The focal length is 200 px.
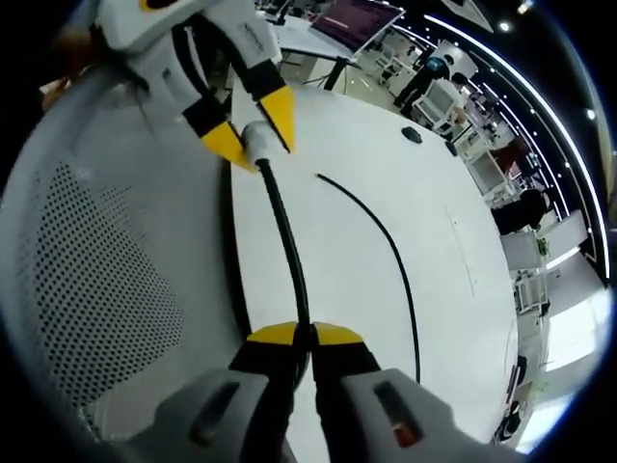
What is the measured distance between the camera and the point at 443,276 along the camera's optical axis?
1.258 feet

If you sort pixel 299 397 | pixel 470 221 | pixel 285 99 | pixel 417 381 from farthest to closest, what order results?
pixel 470 221 > pixel 417 381 > pixel 299 397 > pixel 285 99

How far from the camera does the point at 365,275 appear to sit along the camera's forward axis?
1.005ft

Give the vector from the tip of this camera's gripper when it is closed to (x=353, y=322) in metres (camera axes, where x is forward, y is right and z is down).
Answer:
(0.141, 0.061, 0.065)

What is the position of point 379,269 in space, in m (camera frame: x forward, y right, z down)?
(0.320, 0.118, 0.059)

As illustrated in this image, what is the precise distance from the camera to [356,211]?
35.3cm

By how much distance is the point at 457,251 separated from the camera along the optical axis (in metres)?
0.447

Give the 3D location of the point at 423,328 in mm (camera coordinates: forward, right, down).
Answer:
(306, 216, 177)

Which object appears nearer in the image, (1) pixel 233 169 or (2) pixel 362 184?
(1) pixel 233 169

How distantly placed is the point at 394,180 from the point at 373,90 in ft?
11.738

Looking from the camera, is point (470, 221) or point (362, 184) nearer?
point (362, 184)

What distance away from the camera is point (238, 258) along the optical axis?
0.246 metres

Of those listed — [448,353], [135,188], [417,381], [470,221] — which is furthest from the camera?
[470,221]

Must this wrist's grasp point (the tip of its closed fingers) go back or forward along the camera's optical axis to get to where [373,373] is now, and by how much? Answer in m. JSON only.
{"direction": "back", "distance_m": 0.070}

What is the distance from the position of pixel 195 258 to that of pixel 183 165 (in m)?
0.157

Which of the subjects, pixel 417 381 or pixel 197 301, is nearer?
pixel 197 301

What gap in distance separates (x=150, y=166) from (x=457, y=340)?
2.309ft

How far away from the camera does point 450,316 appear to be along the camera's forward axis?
346 millimetres

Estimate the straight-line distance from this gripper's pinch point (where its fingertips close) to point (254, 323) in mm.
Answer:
124

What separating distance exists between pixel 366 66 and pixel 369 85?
93.7cm

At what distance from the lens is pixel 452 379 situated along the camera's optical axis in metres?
0.281

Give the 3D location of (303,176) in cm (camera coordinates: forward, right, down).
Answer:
(34.2, -0.8, -10.0)

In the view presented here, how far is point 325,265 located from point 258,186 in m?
0.155

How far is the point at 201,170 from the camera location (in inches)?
10.99

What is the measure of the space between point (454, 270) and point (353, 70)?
437.4cm

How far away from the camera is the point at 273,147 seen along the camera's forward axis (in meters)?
0.117

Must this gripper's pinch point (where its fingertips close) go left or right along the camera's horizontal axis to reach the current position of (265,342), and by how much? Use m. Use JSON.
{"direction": "left", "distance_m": 0.023}
